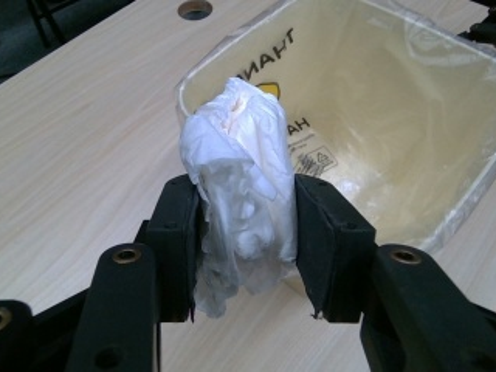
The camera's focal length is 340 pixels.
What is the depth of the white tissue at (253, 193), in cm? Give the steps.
Real size ≈ 2.6 cm
Edge pixels: (202, 199), (293, 190)
Size in the image = sqrt((293 - 202)^2 + (199 - 190)^2) = 91 px
Depth = focal length * real size / size in the image = 340 * 2.6 / 91 = 9.7 cm
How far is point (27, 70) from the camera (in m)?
0.427
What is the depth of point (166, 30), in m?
0.454
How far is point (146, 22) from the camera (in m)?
0.464
